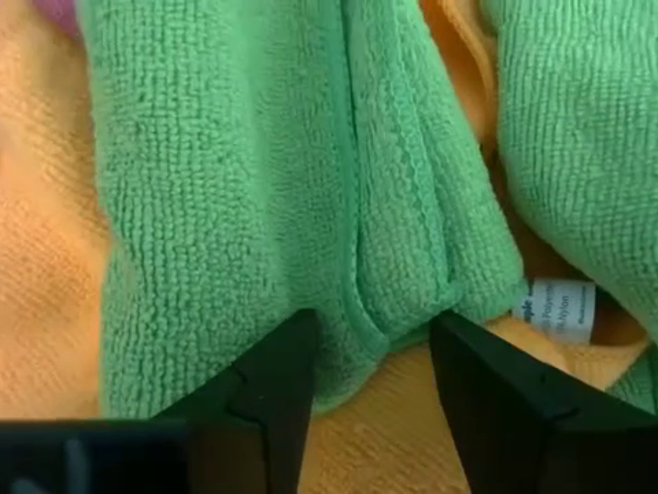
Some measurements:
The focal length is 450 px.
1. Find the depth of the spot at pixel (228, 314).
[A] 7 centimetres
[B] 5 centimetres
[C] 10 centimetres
C
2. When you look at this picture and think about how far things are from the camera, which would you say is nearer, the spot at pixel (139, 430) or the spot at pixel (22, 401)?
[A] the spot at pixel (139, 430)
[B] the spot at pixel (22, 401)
A
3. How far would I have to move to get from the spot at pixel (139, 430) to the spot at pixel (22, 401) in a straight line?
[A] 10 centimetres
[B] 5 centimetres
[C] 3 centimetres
A
